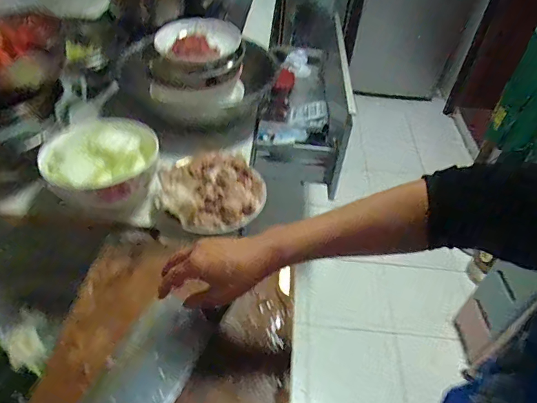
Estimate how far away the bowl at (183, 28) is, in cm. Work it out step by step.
Opposite edges: (153, 44), (241, 44)
Physical size ≈ 18.7 cm
Apparent size = 241 - 153 = 88 px
Focal length ≈ 400 px
Distance = focal length * physical size / apparent size = 400 * 18.7 / 88 = 85.0 cm
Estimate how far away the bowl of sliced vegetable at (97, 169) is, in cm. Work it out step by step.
Opposite edges: (37, 164), (157, 164)
Physical size ≈ 19.5 cm
Apparent size = 157 - 37 = 120 px
Distance = focal length * physical size / apparent size = 400 * 19.5 / 120 = 65.0 cm
